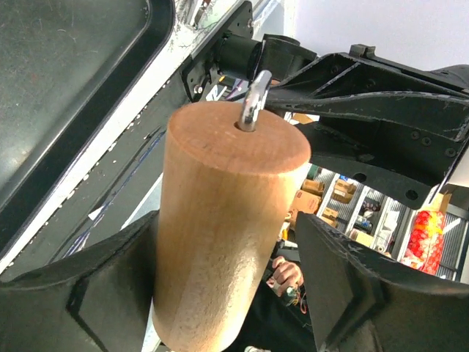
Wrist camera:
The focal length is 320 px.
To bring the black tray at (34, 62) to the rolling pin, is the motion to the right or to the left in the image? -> right
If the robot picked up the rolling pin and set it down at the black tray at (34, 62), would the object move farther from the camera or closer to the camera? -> farther
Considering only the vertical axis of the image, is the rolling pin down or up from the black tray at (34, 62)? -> down
